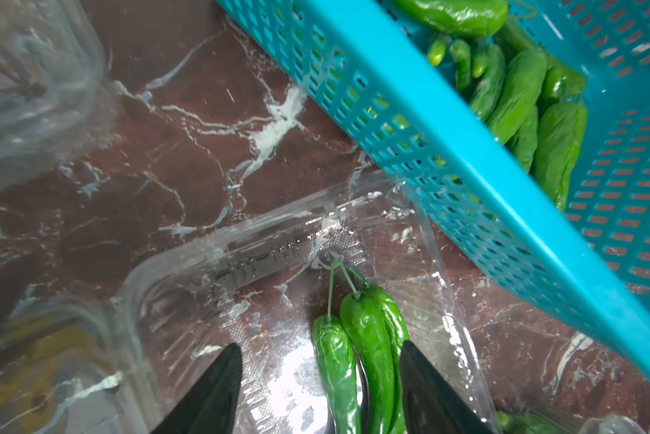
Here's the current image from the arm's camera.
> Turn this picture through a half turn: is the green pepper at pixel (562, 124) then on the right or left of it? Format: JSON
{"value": "left"}
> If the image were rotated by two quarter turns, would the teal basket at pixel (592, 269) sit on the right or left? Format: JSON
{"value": "left"}
